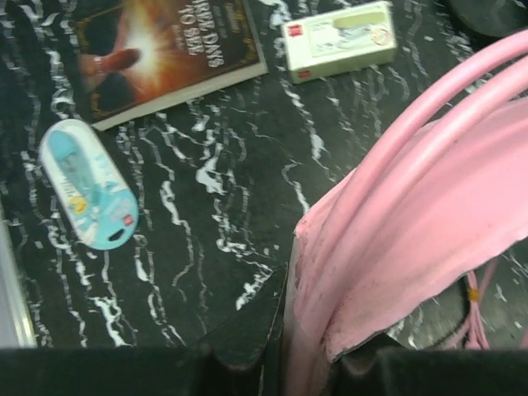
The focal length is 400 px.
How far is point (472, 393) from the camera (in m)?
0.032
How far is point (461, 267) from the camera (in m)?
0.074
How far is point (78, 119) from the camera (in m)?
0.463
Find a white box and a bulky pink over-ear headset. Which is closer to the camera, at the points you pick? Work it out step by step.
White box: at (340, 41), depth: about 40.3 cm
Bulky pink over-ear headset: at (465, 179), depth: about 7.9 cm
Compare the depths: 7.9 < 40.3
Closer: bulky pink over-ear headset
